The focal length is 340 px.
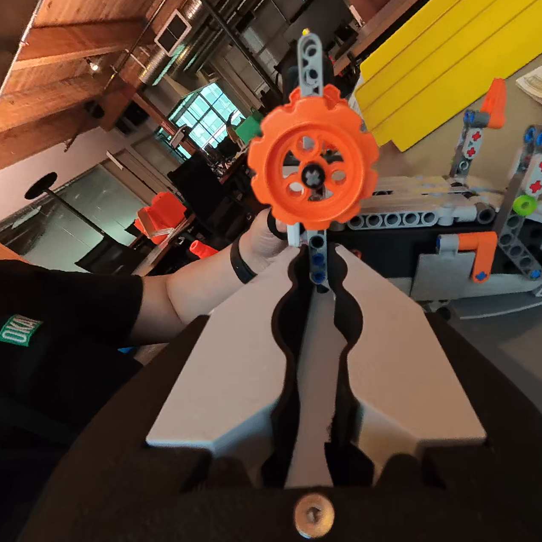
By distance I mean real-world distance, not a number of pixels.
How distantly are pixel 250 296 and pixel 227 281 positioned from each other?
1.032 feet

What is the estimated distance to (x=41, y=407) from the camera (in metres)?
0.31

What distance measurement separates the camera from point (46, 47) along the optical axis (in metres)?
4.78

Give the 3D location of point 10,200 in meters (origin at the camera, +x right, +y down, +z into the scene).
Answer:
(-3.624, -0.989, 5.531)

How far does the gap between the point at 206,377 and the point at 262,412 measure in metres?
0.02

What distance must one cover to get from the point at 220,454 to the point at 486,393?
5.5 cm

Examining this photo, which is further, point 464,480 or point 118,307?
point 118,307

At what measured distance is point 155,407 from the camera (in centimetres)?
7.4

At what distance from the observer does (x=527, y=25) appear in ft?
1.06

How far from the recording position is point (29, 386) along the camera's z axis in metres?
0.31

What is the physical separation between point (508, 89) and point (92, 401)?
515 mm

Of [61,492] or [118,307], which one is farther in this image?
[118,307]

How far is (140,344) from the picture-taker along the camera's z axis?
18.94 inches

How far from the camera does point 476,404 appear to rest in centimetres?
6.4

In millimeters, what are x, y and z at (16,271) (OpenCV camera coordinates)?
(-262, 2, 407)

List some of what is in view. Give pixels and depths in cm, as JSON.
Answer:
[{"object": "light grey holed beam", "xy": [318, 250], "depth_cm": 13.0}, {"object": "yellow bin", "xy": [487, 22], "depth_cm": 33.0}, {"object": "orange toothed wheel", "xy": [356, 168], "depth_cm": 10.3}]

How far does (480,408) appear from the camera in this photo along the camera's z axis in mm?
63
